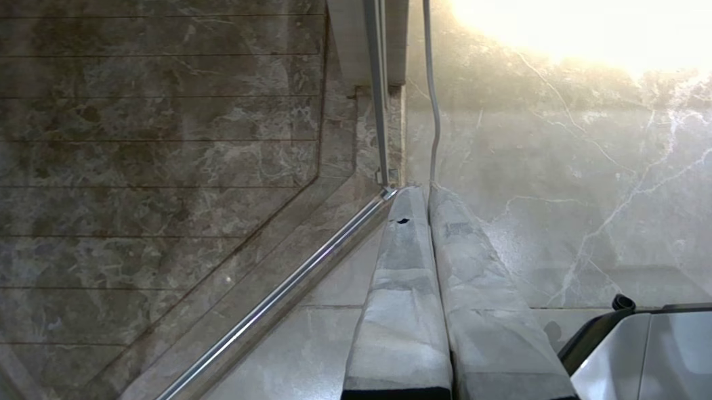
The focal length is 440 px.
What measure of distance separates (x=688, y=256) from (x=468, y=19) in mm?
509

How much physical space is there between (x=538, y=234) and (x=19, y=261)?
0.754 meters

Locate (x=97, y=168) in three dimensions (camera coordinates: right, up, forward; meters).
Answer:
(-0.390, 0.047, 0.694)

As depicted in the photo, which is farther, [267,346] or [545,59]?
[545,59]

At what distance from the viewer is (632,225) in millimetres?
634

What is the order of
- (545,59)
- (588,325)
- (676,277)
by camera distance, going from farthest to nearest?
(545,59) → (676,277) → (588,325)

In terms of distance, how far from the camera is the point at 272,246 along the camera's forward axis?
0.645 metres

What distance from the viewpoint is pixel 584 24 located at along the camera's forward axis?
725mm

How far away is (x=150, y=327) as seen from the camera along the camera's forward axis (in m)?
0.622

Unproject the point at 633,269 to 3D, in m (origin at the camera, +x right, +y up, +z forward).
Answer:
(0.408, -0.103, 0.616)

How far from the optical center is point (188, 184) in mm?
678

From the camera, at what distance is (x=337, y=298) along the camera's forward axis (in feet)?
2.083

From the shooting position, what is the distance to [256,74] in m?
0.727

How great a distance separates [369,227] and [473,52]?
34.4cm

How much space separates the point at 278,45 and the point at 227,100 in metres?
0.125

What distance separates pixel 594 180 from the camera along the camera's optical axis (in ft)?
2.150

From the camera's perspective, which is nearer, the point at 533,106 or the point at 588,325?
the point at 588,325

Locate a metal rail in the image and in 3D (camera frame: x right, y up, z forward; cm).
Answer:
[257,308], at (-13.4, -14.8, 60.6)
